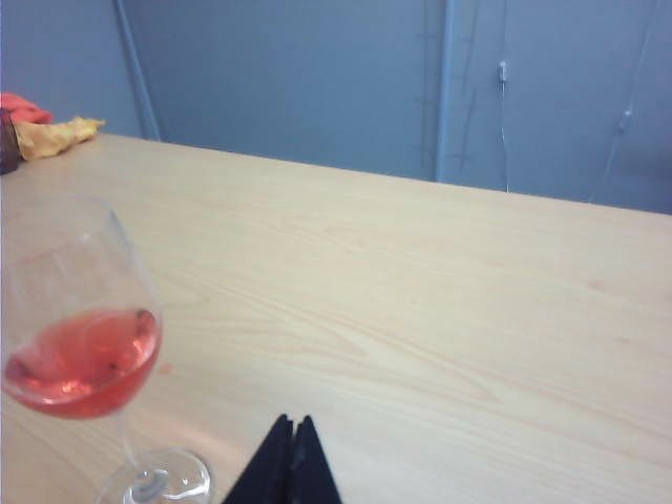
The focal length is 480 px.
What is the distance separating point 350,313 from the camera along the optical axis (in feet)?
1.51

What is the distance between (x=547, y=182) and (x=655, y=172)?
33.8 centimetres

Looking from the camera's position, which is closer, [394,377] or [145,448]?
[145,448]

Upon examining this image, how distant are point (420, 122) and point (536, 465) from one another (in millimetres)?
1745

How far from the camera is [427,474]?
31.3 centimetres

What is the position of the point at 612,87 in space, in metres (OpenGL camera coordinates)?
(0.868, 0.522, -1.538)

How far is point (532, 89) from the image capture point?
5.442ft

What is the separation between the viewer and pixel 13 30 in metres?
1.75

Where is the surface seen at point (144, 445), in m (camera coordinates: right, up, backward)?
(-0.141, -0.139, -0.342)

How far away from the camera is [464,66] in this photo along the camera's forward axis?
5.695 ft

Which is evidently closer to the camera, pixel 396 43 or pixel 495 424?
pixel 495 424

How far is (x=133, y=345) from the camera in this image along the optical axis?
0.23 metres

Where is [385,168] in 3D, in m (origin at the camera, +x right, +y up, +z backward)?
(0.192, 0.359, -2.091)

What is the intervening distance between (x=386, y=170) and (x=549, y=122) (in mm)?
681

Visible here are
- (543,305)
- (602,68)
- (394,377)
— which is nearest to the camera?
(394,377)

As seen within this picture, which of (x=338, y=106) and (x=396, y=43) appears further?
(x=338, y=106)

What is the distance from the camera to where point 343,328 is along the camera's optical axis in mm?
442

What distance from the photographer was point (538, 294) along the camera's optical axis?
470mm

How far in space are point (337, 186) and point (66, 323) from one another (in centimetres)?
53.5

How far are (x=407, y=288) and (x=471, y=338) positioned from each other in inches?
3.61

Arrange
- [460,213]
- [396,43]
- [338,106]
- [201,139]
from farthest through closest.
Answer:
[201,139], [338,106], [396,43], [460,213]

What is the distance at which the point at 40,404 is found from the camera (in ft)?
0.72

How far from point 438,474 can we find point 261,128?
210.6 cm
